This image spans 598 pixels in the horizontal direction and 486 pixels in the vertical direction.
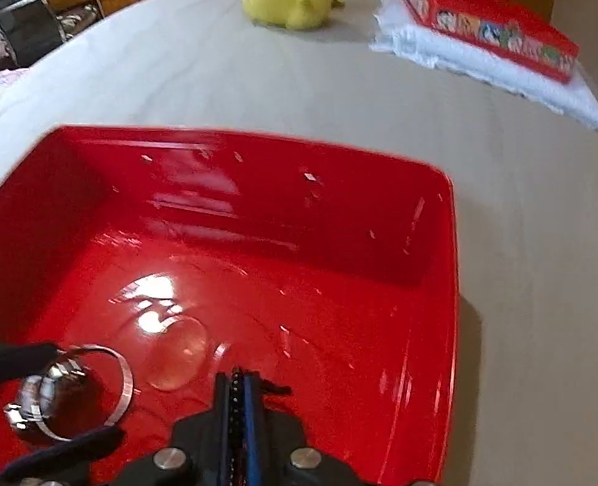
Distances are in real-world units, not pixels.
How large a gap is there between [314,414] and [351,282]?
78 mm

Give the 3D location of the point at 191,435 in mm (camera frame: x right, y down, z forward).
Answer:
(-25, 46, 82)

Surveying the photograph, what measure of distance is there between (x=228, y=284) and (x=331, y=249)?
0.06 m

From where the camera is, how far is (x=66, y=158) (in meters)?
0.22

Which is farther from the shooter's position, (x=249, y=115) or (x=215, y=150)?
(x=249, y=115)

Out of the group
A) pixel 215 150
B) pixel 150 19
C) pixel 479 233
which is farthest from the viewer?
pixel 150 19

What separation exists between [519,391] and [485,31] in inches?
18.08

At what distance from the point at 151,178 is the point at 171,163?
0.068 ft

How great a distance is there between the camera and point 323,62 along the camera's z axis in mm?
407

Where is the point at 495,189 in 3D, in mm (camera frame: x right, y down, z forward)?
(157, -46, 275)

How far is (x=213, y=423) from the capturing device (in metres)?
0.09

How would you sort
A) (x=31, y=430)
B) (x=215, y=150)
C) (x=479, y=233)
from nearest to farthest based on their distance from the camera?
(x=31, y=430)
(x=215, y=150)
(x=479, y=233)

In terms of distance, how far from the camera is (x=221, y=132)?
19.7cm

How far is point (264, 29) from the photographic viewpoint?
48.2cm

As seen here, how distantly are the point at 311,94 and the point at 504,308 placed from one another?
255mm

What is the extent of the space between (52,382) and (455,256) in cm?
18.9

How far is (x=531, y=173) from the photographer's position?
29.6 centimetres

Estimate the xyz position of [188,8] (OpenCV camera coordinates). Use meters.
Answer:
(-0.179, -0.440, 0.591)

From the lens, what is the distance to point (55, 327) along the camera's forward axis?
19.0cm

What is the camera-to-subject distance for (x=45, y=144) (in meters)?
0.21

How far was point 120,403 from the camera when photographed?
0.16m

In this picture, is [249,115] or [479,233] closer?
[479,233]

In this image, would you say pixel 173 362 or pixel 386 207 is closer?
pixel 173 362
